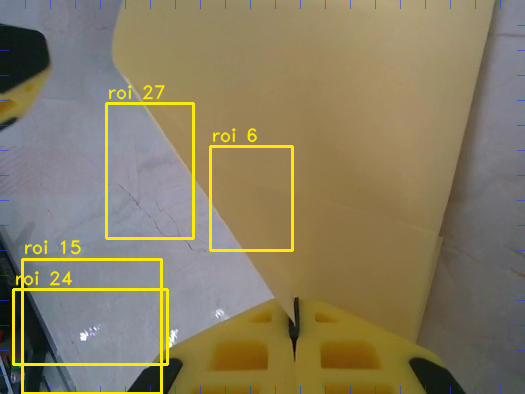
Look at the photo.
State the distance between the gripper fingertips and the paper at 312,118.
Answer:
55 mm
